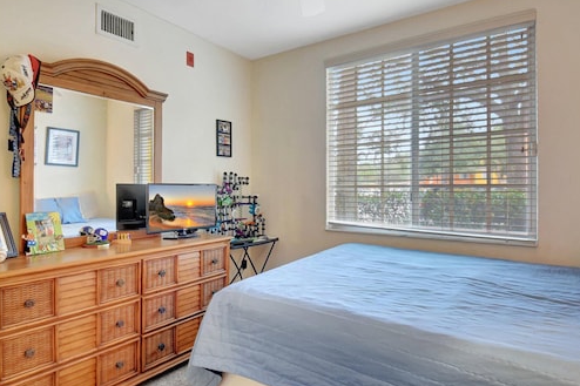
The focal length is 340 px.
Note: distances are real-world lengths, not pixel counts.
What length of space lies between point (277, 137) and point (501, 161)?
2048mm

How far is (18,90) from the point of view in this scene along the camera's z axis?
1890mm

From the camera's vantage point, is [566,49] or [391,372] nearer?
[391,372]

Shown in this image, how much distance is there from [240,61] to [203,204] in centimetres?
171

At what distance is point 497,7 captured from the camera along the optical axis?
2419 mm

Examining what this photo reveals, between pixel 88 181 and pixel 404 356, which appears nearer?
pixel 404 356

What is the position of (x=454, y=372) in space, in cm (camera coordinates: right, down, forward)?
(54, 59, 113)

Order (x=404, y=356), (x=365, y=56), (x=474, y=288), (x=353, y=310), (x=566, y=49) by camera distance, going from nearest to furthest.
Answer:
(x=404, y=356) → (x=353, y=310) → (x=474, y=288) → (x=566, y=49) → (x=365, y=56)

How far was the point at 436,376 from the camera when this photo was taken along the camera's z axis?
3.78 feet

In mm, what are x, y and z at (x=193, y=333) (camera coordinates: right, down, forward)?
(-695, 1003, 2441)

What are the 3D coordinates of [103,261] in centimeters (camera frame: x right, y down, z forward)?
(-104, 38, 189)

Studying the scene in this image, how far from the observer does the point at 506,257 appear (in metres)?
2.48

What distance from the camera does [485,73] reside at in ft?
8.18

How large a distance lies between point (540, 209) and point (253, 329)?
6.96ft

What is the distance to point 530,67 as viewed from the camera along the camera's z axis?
7.74 feet

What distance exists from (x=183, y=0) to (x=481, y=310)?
2755mm

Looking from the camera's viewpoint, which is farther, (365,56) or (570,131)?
(365,56)

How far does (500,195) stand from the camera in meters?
2.49

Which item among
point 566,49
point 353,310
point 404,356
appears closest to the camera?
point 404,356

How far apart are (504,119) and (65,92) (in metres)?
3.07

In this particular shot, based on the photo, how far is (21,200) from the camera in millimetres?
1989

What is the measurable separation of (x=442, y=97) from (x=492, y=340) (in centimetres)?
203

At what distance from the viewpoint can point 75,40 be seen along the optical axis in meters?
2.25
